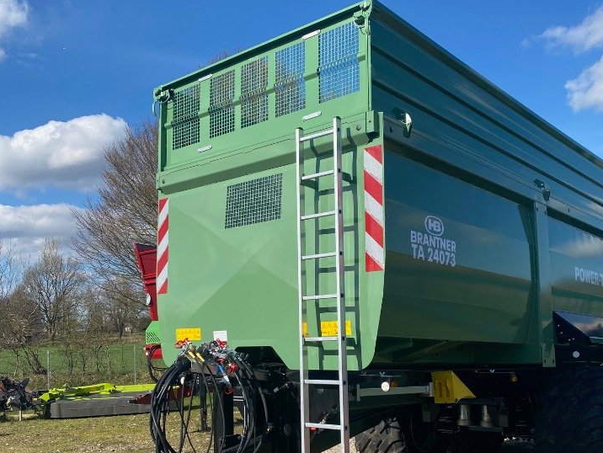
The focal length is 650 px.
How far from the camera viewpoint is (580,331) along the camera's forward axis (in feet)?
18.7

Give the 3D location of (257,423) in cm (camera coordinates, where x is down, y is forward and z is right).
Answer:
(121, 388, -27)

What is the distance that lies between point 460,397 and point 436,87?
2254 mm

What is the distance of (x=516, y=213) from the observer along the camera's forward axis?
5485 mm

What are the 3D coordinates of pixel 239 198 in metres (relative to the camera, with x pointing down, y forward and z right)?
(-0.20, 4.59, -0.44)

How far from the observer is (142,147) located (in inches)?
852

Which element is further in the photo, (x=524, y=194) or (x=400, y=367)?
(x=524, y=194)

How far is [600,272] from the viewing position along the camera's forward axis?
23.6 feet

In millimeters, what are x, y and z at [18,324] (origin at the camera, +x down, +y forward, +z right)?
(3319, 21555, -9581)

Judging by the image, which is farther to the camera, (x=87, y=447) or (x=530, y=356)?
(x=87, y=447)

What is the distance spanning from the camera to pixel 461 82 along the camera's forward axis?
17.0ft

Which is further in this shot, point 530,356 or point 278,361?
point 530,356

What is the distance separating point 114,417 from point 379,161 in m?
10.4

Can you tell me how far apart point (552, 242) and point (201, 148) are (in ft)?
11.0

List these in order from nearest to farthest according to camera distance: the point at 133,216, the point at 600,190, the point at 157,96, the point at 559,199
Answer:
the point at 157,96 → the point at 559,199 → the point at 600,190 → the point at 133,216

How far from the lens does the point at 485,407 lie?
5565mm

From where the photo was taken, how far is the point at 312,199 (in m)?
4.15

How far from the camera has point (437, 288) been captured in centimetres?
424

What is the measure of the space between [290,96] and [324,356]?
1769mm

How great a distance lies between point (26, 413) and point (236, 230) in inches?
447

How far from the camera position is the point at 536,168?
6.07 meters

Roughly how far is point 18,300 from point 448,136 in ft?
70.4

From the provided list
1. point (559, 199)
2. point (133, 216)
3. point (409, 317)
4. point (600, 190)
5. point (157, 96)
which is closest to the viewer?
point (409, 317)
